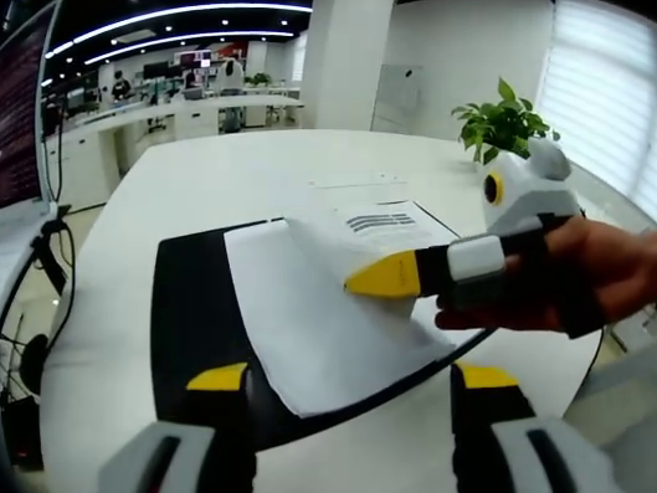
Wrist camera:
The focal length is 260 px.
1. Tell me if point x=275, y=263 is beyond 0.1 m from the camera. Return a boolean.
True
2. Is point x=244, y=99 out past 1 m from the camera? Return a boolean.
True
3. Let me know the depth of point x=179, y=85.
Approx. 3.92 m
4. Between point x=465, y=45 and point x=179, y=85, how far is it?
Approx. 5.05 m
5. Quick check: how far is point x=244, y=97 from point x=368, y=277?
Approx. 3.10 m
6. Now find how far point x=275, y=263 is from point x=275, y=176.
Approx. 0.31 m
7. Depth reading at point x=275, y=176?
Approx. 0.58 m
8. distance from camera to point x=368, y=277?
Approx. 0.16 m
